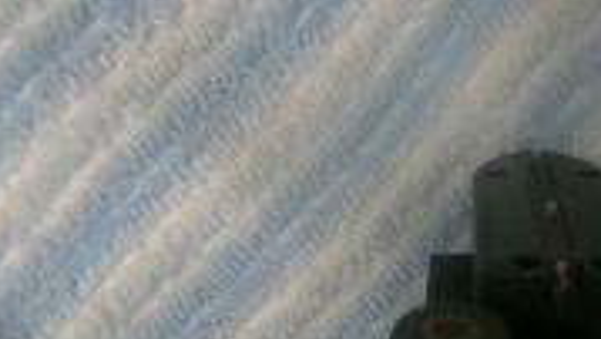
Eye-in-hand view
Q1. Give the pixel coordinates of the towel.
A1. (x=169, y=35)

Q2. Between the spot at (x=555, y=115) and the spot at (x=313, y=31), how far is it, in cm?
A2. Around 3.9 centimetres.

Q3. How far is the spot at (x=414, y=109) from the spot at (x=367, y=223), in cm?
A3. It's about 1.9 centimetres.

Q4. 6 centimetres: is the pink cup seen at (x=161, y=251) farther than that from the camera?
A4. I can't spot any pink cup.

